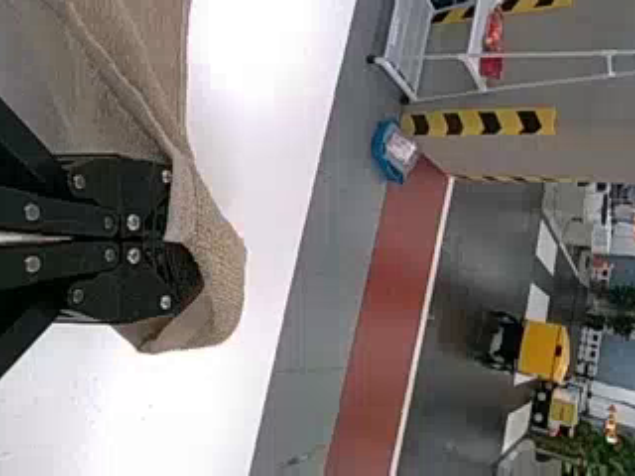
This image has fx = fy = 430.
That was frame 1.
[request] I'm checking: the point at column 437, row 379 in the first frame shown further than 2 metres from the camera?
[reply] Yes
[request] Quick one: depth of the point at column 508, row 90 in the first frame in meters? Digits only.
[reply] 2.03
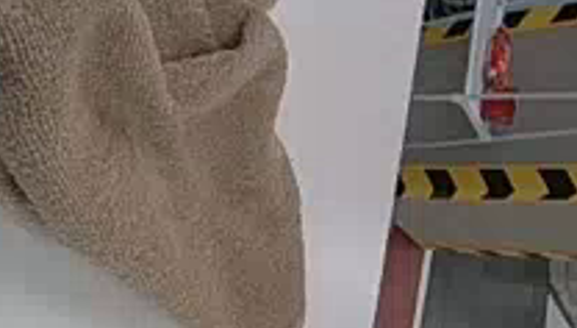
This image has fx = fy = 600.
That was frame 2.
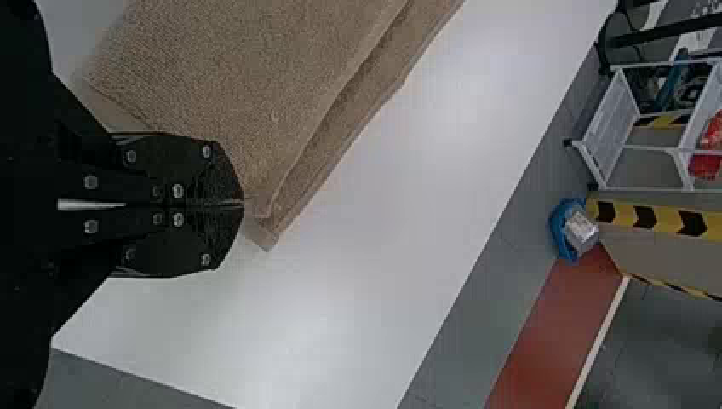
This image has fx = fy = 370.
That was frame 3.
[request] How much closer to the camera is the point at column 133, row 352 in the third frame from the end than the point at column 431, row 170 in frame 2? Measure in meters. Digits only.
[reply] 1.88
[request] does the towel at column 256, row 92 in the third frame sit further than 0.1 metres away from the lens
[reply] Yes
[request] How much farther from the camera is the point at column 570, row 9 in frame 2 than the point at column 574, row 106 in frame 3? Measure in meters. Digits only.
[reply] 0.34
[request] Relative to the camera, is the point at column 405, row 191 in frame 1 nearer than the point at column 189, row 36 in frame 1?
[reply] No
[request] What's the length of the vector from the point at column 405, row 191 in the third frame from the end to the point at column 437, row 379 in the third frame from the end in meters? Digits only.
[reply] 1.66
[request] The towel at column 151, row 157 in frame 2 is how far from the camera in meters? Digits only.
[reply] 0.27
